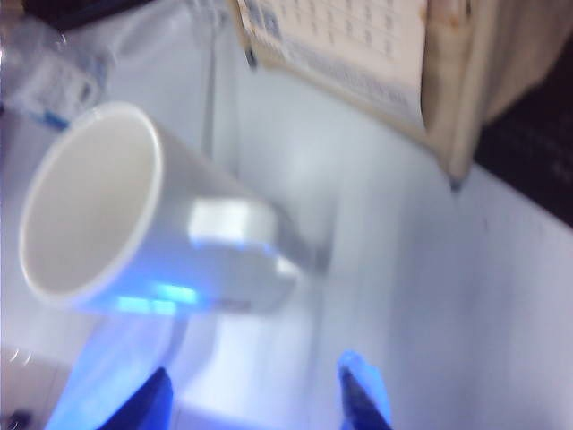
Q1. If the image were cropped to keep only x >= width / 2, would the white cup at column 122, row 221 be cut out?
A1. yes

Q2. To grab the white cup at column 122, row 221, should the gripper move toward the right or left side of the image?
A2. left

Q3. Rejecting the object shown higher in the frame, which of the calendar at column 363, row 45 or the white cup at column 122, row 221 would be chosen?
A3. the white cup

